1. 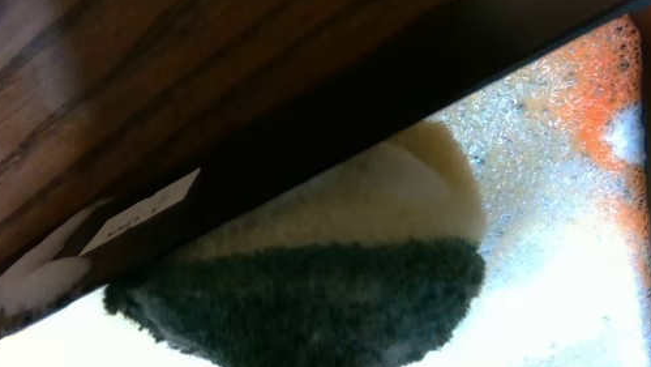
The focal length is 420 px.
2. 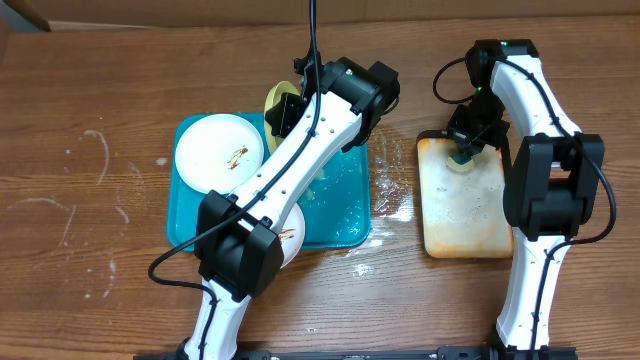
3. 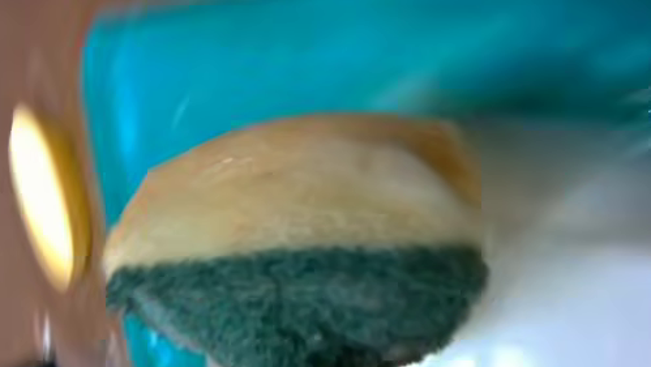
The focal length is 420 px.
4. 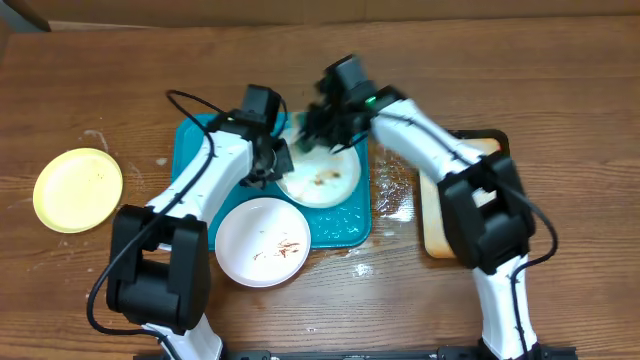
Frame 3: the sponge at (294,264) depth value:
6.8cm
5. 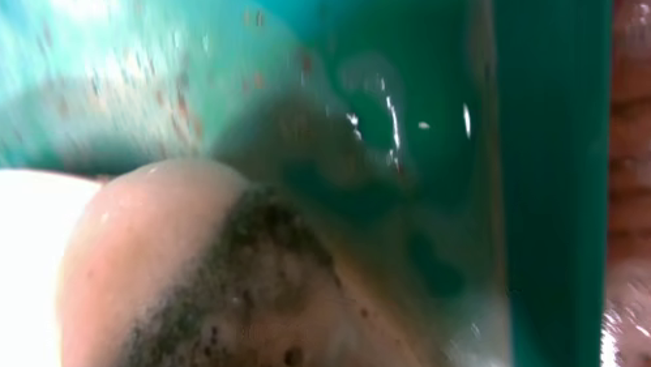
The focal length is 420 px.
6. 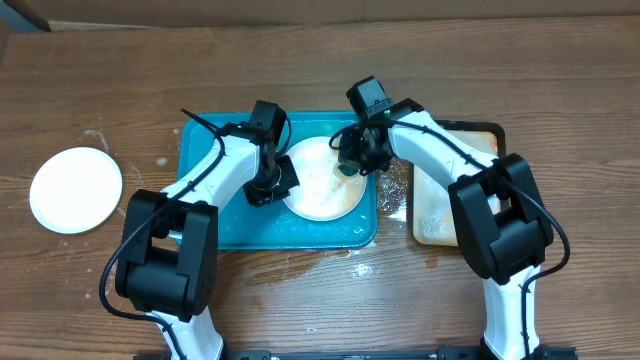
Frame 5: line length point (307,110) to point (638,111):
5.6cm
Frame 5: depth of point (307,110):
8.5cm
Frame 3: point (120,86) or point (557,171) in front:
Point (557,171)
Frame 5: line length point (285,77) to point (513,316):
6.6cm
